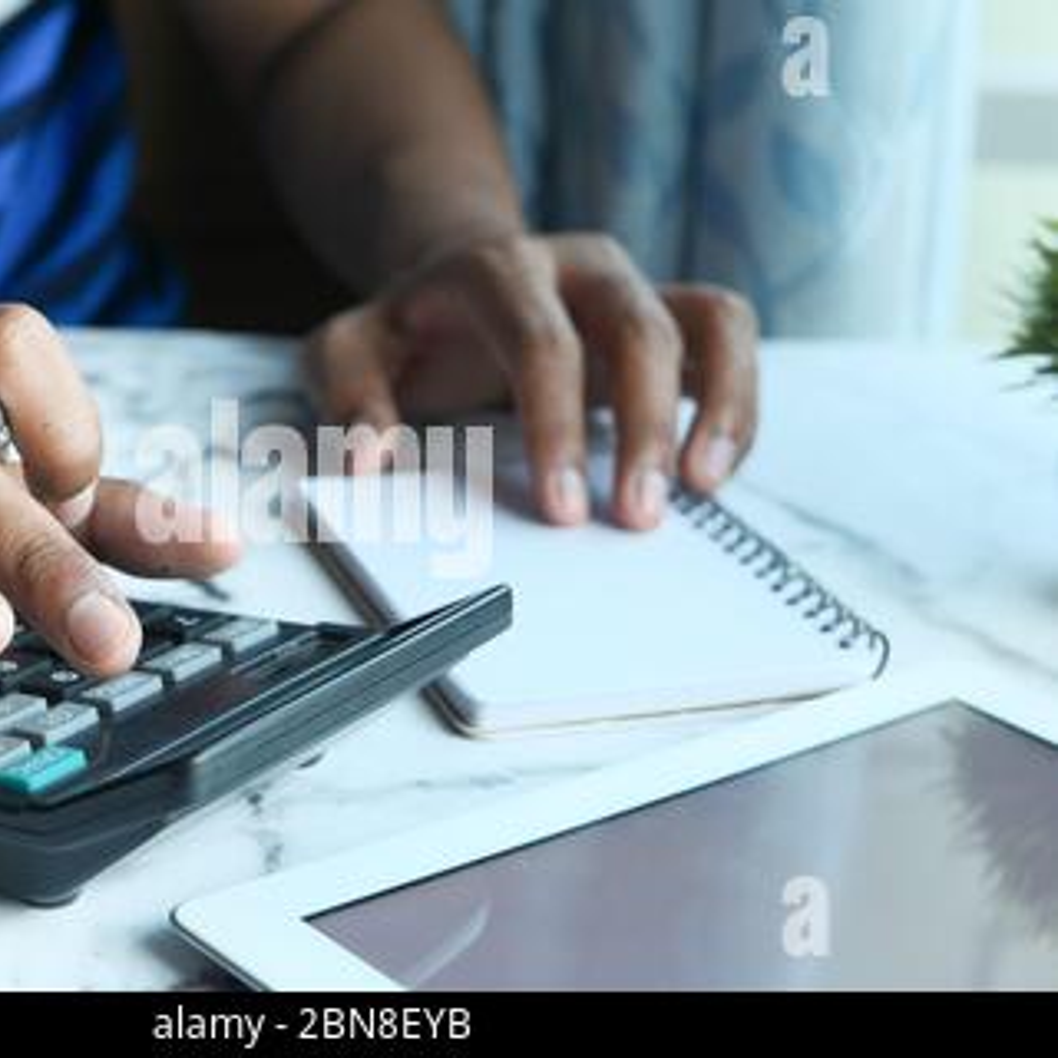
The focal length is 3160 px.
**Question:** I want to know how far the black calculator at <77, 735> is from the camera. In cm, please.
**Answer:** 64.4 cm

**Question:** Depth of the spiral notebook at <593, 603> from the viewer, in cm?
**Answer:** 75.0 cm

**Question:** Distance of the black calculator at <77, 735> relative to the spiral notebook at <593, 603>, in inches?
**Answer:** 6.2 in

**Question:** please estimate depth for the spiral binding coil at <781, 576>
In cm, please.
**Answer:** 76.6 cm

